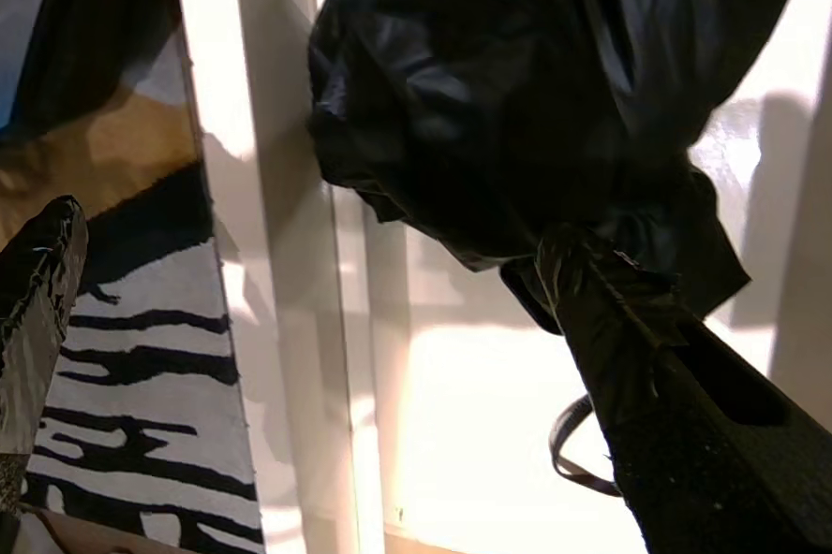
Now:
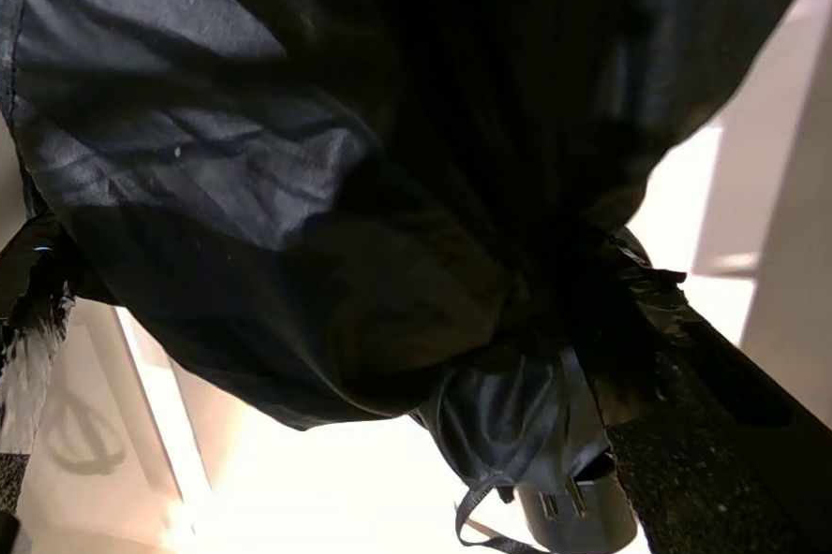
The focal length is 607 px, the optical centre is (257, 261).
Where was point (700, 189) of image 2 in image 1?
[751, 155]
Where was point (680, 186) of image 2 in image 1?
[736, 153]
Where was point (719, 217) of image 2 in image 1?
[766, 177]
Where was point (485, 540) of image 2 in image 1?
[577, 482]
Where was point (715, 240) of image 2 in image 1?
[765, 195]
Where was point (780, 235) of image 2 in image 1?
[815, 190]
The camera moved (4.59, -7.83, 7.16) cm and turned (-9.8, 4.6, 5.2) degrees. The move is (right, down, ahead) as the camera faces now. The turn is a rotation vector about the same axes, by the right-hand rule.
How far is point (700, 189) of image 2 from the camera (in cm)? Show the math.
Match in image 1: (751, 155)
Lens distortion: too large to triangulate
Depth by eye ≈ 16.5 cm
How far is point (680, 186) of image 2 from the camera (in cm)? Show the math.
Match in image 1: (736, 153)
Lens distortion: small
With the camera's turn undone = (736, 153) rotated by (9.8, -4.6, -5.2) degrees = (667, 10)
Parallax in y = 10 − 186 = -176 px
Pixels from centre = 10 − 261 = -251 px
Depth = (focal length × move down − pixels from centre × move ahead) ÷ parallax = (607 × (-7.83) − (-251) × 7.16) ÷ (-176) = (-4752.81 − (-1797.16)) ÷ (-176) = -2955.65 ÷ (-176) = 16.8 cm
